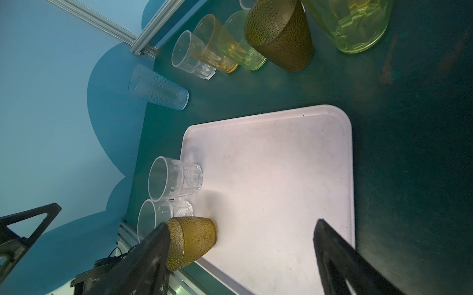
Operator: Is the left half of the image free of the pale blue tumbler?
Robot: No.
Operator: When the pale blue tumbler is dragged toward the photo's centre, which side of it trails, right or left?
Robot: Left.
